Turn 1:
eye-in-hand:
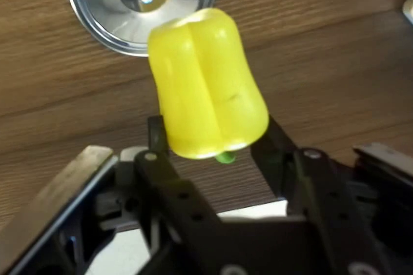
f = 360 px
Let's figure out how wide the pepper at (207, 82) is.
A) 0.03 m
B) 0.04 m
B) 0.04 m
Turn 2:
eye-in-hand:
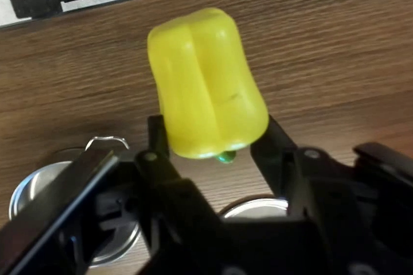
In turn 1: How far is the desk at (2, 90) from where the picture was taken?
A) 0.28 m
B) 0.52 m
A) 0.28 m
